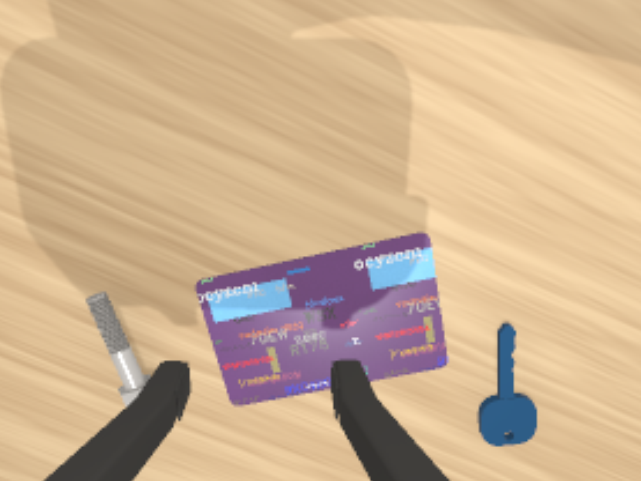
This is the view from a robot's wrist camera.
Depth estimate for the card at (325, 317), please. Give it in centimeters. Leave out the unit.

17.7

From the card at (325, 317), how far is the key at (507, 403), in centimeters? Leave out the unit.

7.8

Roughly how far is the spot at (598, 45) from the spot at (56, 102) in the actual scene, in centimeters? Leave out the unit.

17.3

Are the camera and the key at (507, 403) separated by more than 26 cm?

No.

In terms of distance to the camera, which is greater: the spot at (598, 45) or the spot at (70, 442)?

spot at (70, 442)

Estimate depth: the bolt at (116, 348). Give it in centimeters. Leave out the unit.

16.9

What is the direct line distance between the bolt at (116, 348) and the spot at (70, 442), in centimeters? Leave out the unit.

5.6

